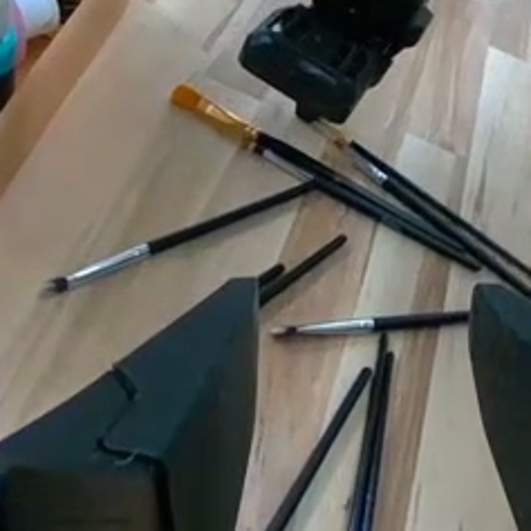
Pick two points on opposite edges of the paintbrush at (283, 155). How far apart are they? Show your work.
True span: about 19.4 cm
Opposite edges: (172, 92), (475, 266)
Apparent span = sqrt((475 - 172)^2 + (266 - 92)^2) = 349 px
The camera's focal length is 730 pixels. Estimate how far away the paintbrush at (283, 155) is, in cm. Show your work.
Depth = focal length * true span / apparent span = 730 * 19.4 / 349 = 40.6 cm
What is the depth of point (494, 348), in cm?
9.4
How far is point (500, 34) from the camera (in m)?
0.578
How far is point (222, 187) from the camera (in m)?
0.379
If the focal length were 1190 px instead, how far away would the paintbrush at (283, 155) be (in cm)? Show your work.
Depth = focal length * true span / apparent span = 1190 * 19.4 / 349 = 66.1 cm
